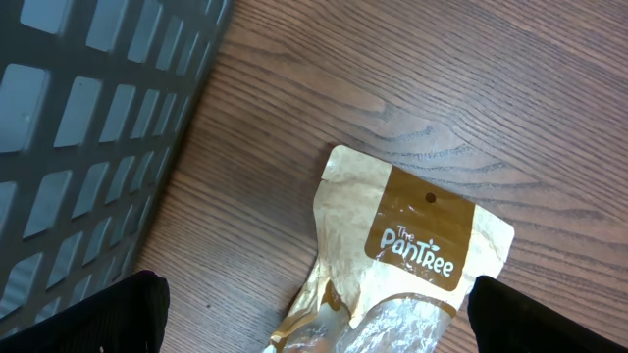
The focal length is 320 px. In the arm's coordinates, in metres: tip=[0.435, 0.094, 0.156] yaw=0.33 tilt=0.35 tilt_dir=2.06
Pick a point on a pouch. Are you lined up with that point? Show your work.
Pouch: at (402, 249)
Going straight down, the gripper lands at: (323, 205)
Error right in the image ≈ 0.053 m
Error up in the image ≈ -0.025 m
Image right, in the arm's axes = (cos(yaw), sin(yaw)) = (cos(0.33), sin(0.33)) = (0.946, 0.324)
Image up, in the arm's axes = (-sin(yaw), cos(yaw)) = (-0.324, 0.946)
Move = error right × image right + error up × image up = 0.053 × (0.946, 0.324) + (-0.025) × (-0.324, 0.946) = (0.058, -0.006) m
Goal = tip + move = (0.435, 0.094) + (0.058, -0.006) = (0.493, 0.088) m
Distance to move = √(0.058² + (-0.006)²) = 0.058 m
Lined up (within 0.02 m)? 0.058 ≥ 0.02, so no
